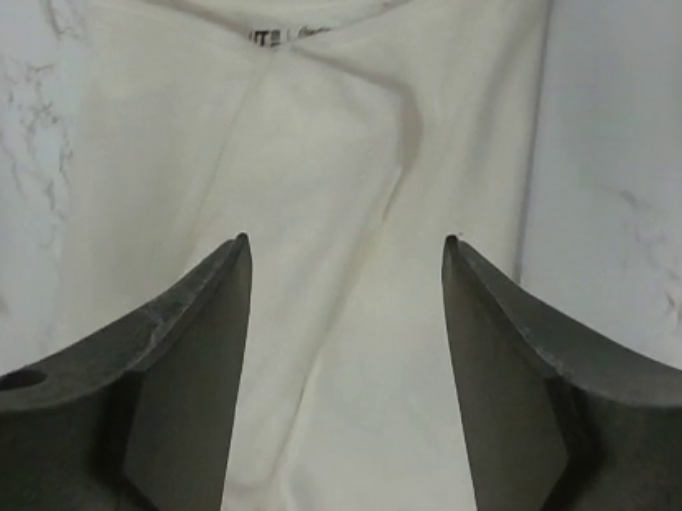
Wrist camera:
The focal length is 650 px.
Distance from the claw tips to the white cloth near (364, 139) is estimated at 0.151 metres.
